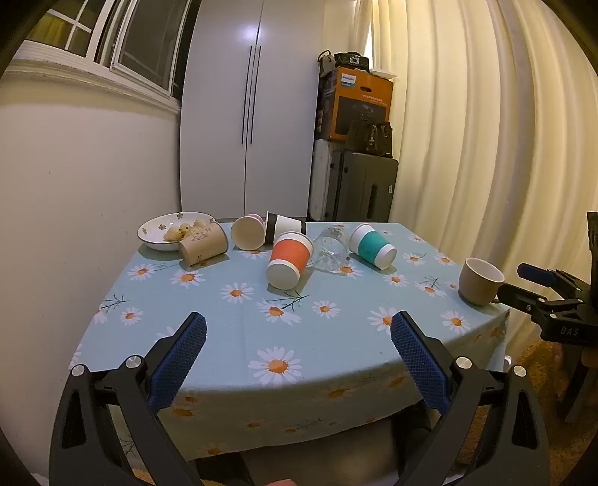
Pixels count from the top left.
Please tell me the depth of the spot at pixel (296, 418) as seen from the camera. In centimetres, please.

about 26.7 cm

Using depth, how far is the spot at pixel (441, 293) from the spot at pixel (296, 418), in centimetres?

about 35.7 cm

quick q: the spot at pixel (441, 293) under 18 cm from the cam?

no

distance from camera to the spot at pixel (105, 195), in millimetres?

about 602 mm

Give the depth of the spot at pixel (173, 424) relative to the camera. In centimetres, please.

about 21.6 cm

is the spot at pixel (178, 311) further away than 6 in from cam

yes

